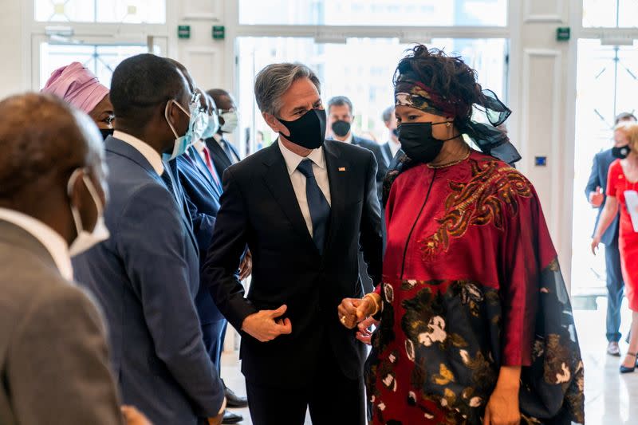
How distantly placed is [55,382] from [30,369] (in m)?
0.04

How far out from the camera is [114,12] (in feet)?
22.4

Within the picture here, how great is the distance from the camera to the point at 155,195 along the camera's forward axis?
1.90m

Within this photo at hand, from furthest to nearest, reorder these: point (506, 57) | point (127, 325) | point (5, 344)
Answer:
point (506, 57) → point (127, 325) → point (5, 344)

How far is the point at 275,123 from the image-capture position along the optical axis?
2648mm

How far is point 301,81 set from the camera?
104 inches

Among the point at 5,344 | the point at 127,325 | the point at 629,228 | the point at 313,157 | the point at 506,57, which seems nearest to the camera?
the point at 5,344

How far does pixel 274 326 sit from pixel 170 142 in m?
0.68

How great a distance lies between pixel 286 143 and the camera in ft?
8.64

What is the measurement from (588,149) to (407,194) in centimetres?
541

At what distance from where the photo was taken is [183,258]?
76.2 inches

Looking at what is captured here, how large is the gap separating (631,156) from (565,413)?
4.33m

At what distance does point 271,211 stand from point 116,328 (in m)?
0.73

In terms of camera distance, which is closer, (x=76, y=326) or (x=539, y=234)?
(x=76, y=326)

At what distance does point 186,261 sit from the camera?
6.51ft

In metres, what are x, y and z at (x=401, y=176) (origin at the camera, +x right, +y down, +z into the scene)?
(0.26, -0.11, 2.38)

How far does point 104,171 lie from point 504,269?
1.25 meters

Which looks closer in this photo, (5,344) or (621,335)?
(5,344)

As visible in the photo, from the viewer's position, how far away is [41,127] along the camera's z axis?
1101 mm

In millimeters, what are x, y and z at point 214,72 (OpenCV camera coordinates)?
(-953, -1276, 6801)

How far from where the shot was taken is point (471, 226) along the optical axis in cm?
208

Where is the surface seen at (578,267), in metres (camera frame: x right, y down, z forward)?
(2.56, 0.54, 7.38)

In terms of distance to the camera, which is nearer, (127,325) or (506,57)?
(127,325)
